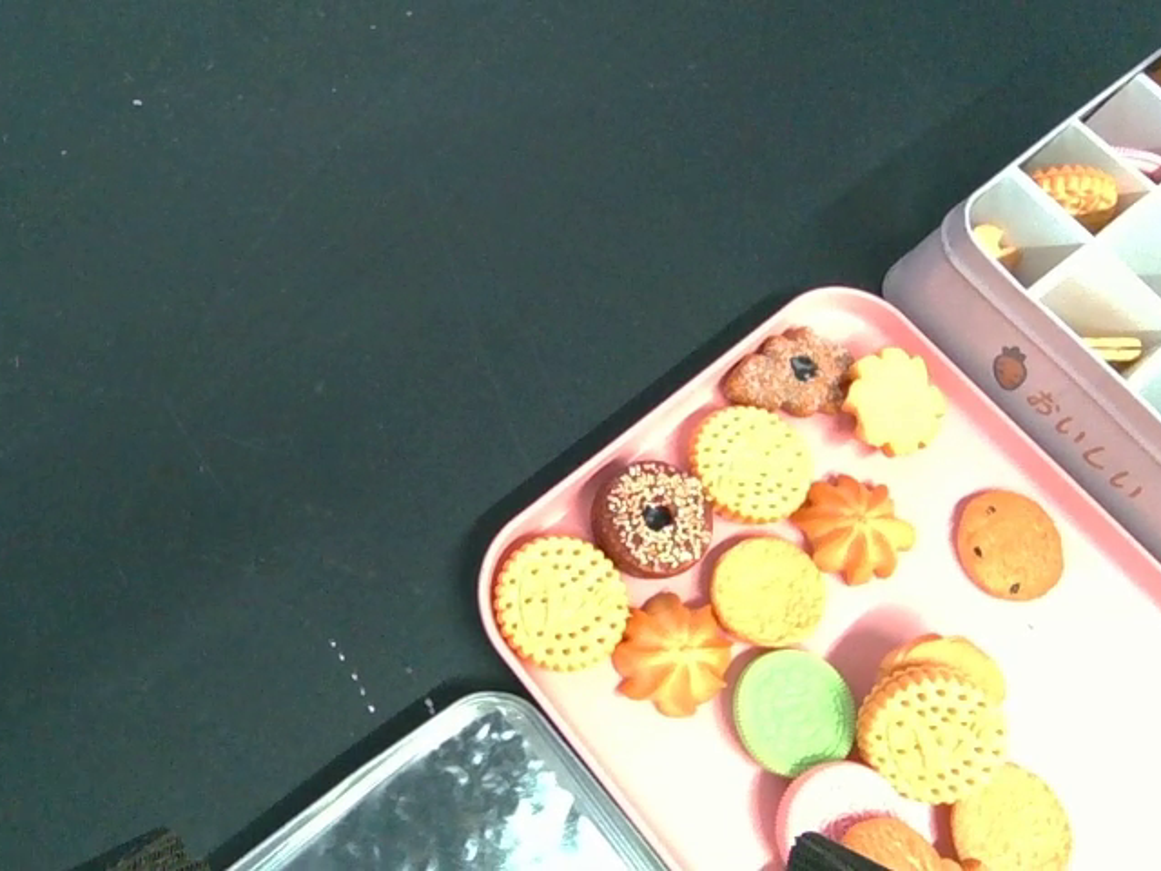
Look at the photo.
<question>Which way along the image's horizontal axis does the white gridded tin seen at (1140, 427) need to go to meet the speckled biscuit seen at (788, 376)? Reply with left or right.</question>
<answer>left</answer>
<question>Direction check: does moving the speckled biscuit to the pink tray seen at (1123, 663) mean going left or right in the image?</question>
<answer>right</answer>
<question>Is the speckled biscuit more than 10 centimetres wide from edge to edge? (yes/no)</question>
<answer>no</answer>
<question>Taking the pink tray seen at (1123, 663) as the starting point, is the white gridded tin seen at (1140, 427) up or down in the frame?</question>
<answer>up</answer>
